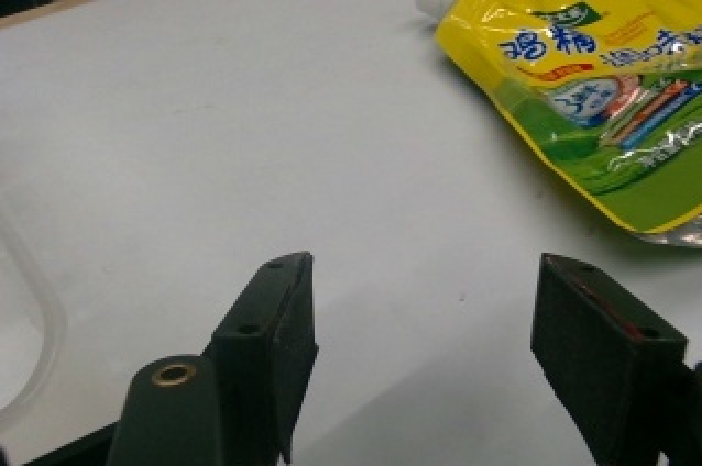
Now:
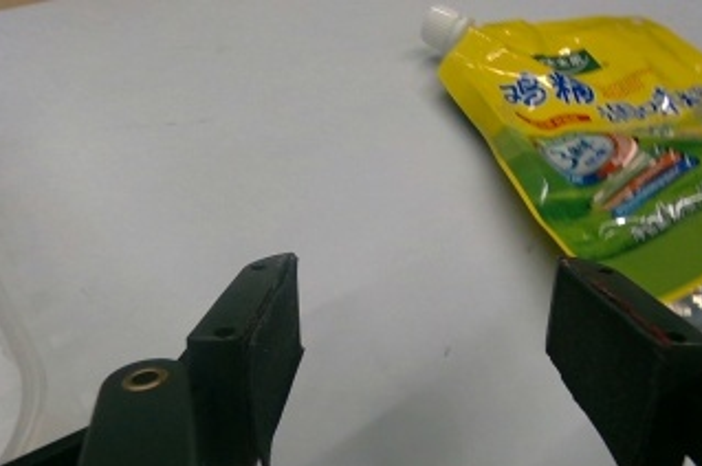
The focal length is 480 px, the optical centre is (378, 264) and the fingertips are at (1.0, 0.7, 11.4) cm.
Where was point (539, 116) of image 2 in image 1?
[541, 69]
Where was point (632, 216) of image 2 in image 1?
[641, 146]
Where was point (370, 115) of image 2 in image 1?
[372, 86]
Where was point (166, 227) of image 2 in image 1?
[179, 207]
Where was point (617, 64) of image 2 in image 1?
[617, 13]
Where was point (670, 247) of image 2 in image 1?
[682, 170]
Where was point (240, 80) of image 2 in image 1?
[242, 66]
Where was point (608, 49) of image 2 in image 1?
[608, 1]
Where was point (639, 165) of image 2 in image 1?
[645, 99]
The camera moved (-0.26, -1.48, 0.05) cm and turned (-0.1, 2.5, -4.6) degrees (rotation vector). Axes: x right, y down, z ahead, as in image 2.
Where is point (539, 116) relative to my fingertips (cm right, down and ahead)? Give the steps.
Match in image 1: (541, 69)
Lens distortion: small
Without the rotation = (541, 69) rotated by (0.1, -2.5, 4.6) degrees = (533, 84)
Disparity in y = 84 - 116 = -32 px
Pixels from centre = 84 - 264 = -180 px
Depth = (focal length × move down - pixels from centre × move ahead) / disparity = (480 × (-1.48) - (-180) × 0.05) / (-32) = (-710.4 - (-9)) / (-32) = -701.4 / (-32) = 21.9 cm
Right of the camera = (x - centre x) × depth / focal length = (539 - 378) × 21.9 / 480 = 7.3 cm
Down from the camera = (y - centre y) × depth / focal length = (116 - 264) × 21.9 / 480 = -6.8 cm
From the fingertips = (right, down, depth) - fingertips = (7.3, -6.8, 21.9) - (1.0, 0.7, 11.4) = (6.3, -7.5, 10.5) cm
Between the fingers? no
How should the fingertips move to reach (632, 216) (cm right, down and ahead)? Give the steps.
Match in image 1: (641, 146)
Lens distortion: small
Without the rotation = (641, 146) rotated by (0.1, -2.5, 4.6) degrees = (623, 168)
Disparity in y = 168 - 216 = -48 px
Pixels from centre = 168 - 264 = -96 px
Depth = (focal length × move down - pixels from centre × move ahead) / disparity = (480 × (-1.48) - (-96) × 0.05) / (-48) = (-710.4 - (-4.8)) / (-48) = -705.6 / (-48) = 14.7 cm
Right of the camera = (x - centre x) × depth / focal length = (632 - 378) × 14.7 / 480 = 7.8 cm
Down from the camera = (y - centre y) × depth / focal length = (216 - 264) × 14.7 / 480 = -1.5 cm
From the fingertips = (right, down, depth) - fingertips = (7.8, -1.5, 14.7) - (1.0, 0.7, 11.4) = (6.8, -2.2, 3.3) cm
Between the fingers? no
